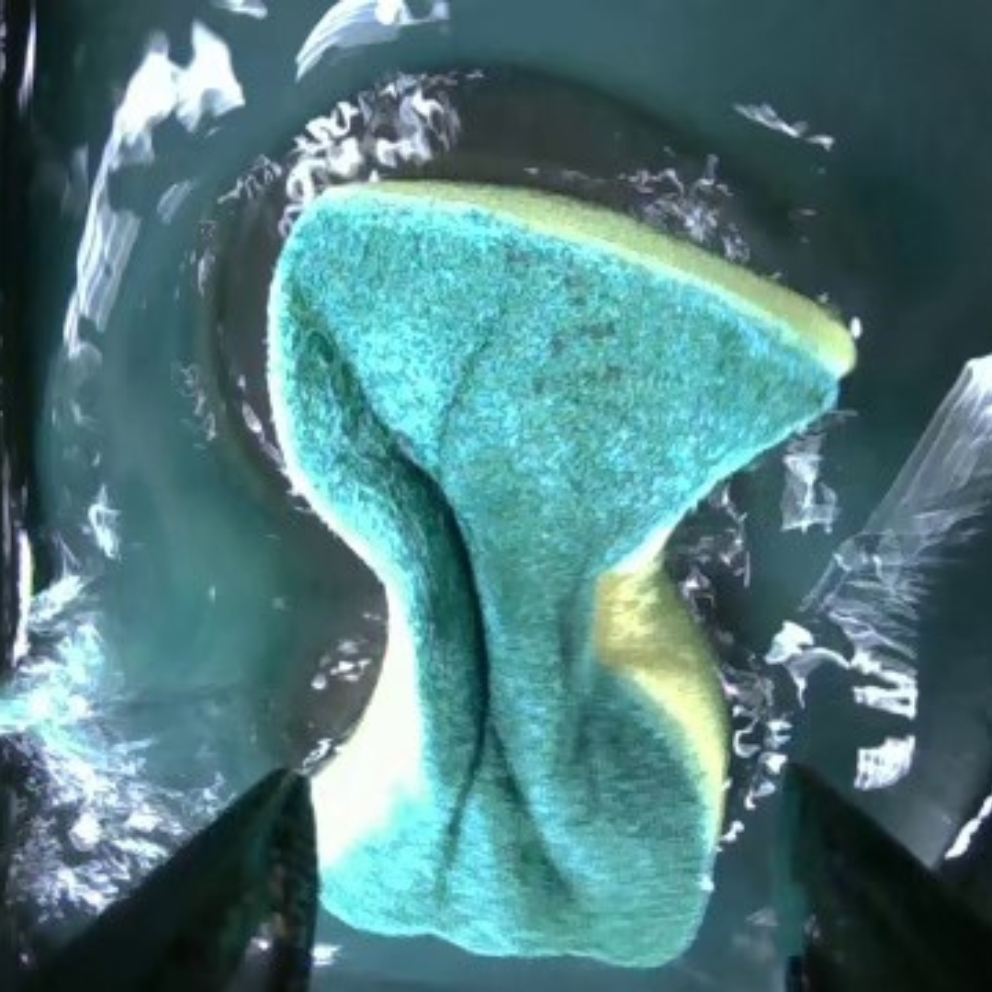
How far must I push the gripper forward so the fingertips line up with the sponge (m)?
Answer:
0.022 meters more.
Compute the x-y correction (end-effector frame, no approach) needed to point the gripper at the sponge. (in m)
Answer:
Shift it 0.000 meters right and 0.042 meters up.
